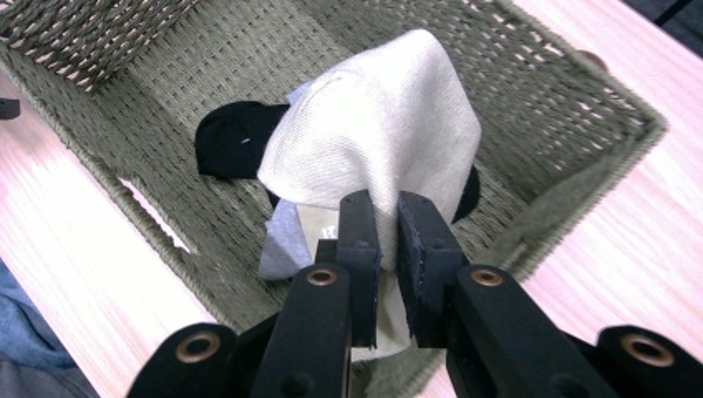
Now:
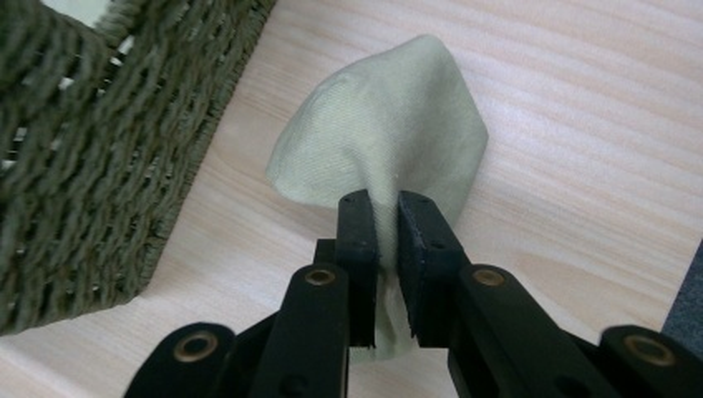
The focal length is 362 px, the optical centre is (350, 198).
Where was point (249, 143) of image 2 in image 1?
hidden
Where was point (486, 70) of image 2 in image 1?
hidden
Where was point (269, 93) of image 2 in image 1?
hidden
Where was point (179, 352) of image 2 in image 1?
on the gripper
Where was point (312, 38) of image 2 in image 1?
hidden
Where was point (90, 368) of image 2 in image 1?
out of view
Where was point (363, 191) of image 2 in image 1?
moved
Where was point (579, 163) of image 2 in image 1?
out of view
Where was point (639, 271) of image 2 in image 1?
out of view
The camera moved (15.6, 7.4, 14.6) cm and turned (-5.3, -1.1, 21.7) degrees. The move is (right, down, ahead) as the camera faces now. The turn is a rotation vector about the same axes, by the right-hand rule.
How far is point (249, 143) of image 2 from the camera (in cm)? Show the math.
Same point in image 1: hidden, so can't triangulate
Depth by eye ≈ 16.3 cm
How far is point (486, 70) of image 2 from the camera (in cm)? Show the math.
Same point in image 1: hidden, so can't triangulate
Depth by eye ≈ 15.1 cm
